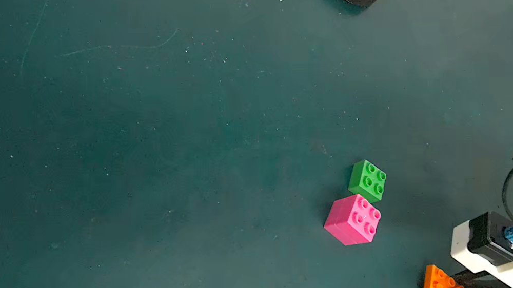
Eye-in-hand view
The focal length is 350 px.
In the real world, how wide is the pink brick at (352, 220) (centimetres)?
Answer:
4.5 centimetres
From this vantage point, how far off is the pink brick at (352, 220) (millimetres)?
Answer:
316 millimetres
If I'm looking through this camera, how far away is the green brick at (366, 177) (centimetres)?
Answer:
36.2 centimetres
